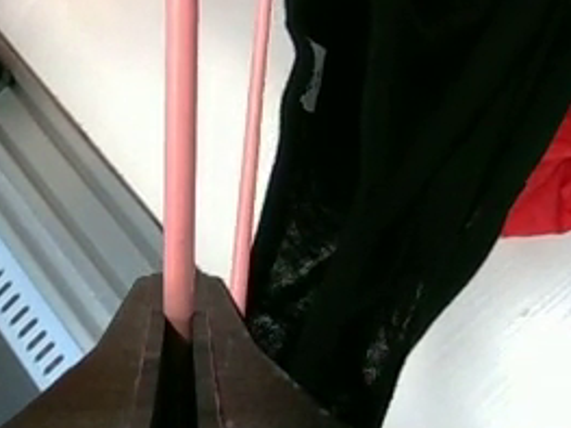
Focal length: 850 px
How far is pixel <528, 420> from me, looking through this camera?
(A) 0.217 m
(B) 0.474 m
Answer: (B) 0.474 m
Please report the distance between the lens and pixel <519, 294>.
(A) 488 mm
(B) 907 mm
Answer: (A) 488 mm
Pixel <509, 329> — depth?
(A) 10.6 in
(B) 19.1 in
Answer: (B) 19.1 in
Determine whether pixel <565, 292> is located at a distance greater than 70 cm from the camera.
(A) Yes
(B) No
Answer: (B) No
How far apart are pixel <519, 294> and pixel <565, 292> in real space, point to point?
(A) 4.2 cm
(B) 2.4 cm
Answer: (B) 2.4 cm
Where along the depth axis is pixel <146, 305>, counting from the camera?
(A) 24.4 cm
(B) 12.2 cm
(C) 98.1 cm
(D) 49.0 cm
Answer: (B) 12.2 cm
